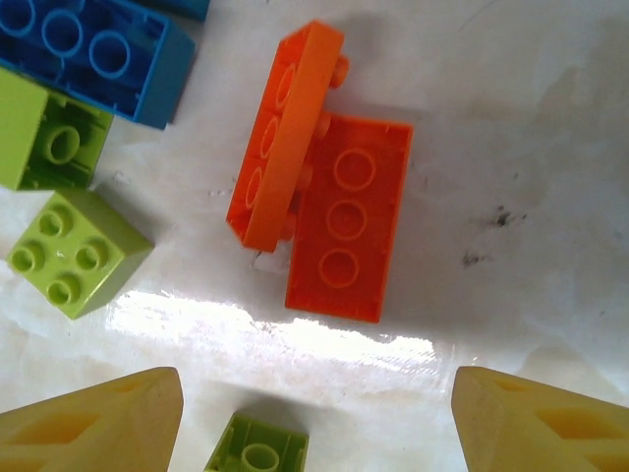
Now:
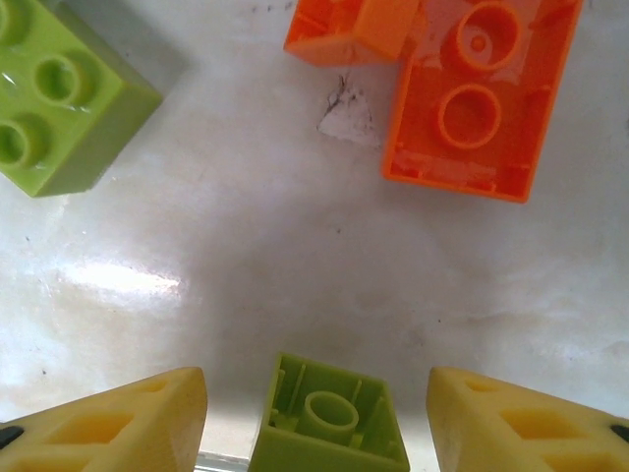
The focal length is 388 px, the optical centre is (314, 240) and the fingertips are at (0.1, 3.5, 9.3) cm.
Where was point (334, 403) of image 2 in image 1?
[264, 453]
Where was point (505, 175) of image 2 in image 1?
[364, 305]
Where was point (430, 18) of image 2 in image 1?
[311, 208]
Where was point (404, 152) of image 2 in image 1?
[297, 291]
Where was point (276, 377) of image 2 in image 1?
[225, 433]
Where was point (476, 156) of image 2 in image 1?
[345, 293]
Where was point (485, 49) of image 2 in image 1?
[346, 226]
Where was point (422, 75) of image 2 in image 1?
[306, 243]
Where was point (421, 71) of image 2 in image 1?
[305, 241]
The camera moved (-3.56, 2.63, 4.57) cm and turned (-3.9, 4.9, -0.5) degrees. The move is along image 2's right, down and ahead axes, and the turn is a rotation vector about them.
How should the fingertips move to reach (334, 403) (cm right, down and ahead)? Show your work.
Match in image 1: (264, 453)
Lens distortion: small
Corrected for the turn = (264, 453) rotated by (3.9, -4.9, 0.5) degrees = (230, 422)
Disparity in x = 230 - 334 = -104 px
Pixels from centre = 230 - 314 = -84 px
Depth = (focal length · move right - pixels from centre · move ahead) / disparity = (388 · (-3.56) - (-84) · 4.57) / (-104) = (-1381.28 - (-383.88)) / (-104) = -997.4 / (-104) = 9.6 cm
Right of the camera = (x - centre x) · depth / focal length = (334 - 314) · 9.6 / 388 = 0.5 cm
Down from the camera = (y - centre y) · depth / focal length = (403 - 240) · 9.6 / 388 = 4.0 cm
Offset = (right, down, depth) - fingertips = (0.5, 4.0, 9.6) - (0.1, 3.5, 9.3) = (0.4, 0.5, 0.3) cm
Between the fingers? yes
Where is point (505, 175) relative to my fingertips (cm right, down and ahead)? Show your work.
Match in image 1: (364, 305)
Lens distortion: small
Corrected for the turn = (364, 305) rotated by (3.9, -4.9, 0.5) degrees = (330, 278)
Disparity in x = 330 - 505 = -175 px
Pixels from centre = 330 - 314 = 16 px
Depth = (focal length · move right - pixels from centre · move ahead) / disparity = (388 · (-3.56) - 16 · 4.57) / (-175) = (-1381.28 - 73.12) / (-175) = -1454.4 / (-175) = 8.3 cm
Right of the camera = (x - centre x) · depth / focal length = (505 - 314) · 8.3 / 388 = 4.1 cm
Down from the camera = (y - centre y) · depth / focal length = (175 - 240) · 8.3 / 388 = -1.4 cm
Offset = (right, down, depth) - fingertips = (4.1, -1.4, 8.3) - (0.1, 3.5, 9.3) = (4.0, -4.9, -1.0) cm
Between the fingers? no
